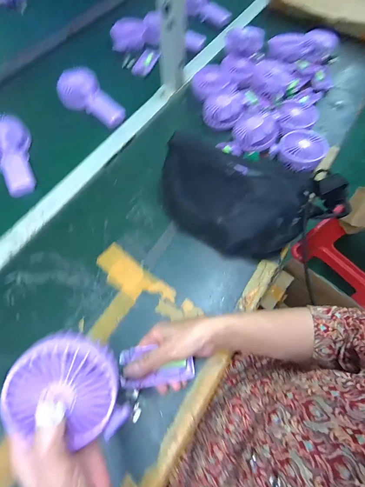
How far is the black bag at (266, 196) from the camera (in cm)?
46.1
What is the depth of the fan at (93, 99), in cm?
59.9
